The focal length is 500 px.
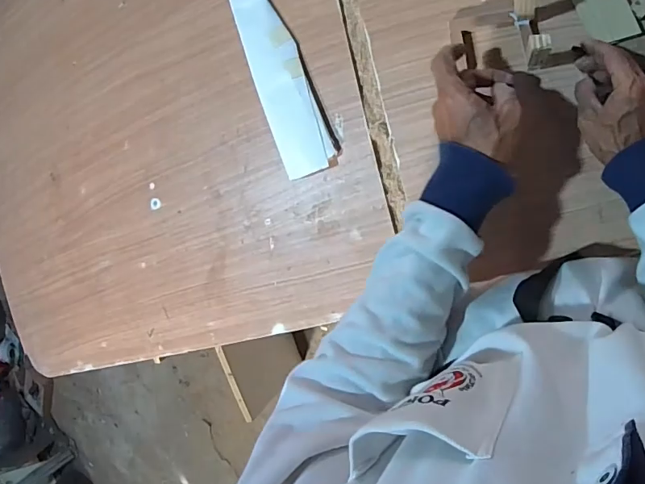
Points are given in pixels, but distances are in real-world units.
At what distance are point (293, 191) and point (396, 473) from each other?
397 mm

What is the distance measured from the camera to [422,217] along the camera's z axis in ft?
1.266

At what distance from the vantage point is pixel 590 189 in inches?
18.01

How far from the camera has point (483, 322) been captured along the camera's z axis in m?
0.380

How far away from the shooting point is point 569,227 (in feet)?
1.550

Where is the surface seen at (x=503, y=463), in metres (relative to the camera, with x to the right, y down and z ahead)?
(0.078, 0.103, 0.200)

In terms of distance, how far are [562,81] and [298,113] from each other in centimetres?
28.5

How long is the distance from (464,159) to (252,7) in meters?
0.343

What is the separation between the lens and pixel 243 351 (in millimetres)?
1129

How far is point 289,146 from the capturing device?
1.827 feet

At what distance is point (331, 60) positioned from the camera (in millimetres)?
536

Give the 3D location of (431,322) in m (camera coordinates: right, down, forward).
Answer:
(0.083, 0.062, 0.373)

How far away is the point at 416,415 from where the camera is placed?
24.5 cm

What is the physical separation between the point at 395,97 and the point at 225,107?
21.3 centimetres

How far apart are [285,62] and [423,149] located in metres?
0.189

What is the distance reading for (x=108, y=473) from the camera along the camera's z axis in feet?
6.337

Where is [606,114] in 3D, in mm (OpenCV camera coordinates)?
(238, -115, 367)
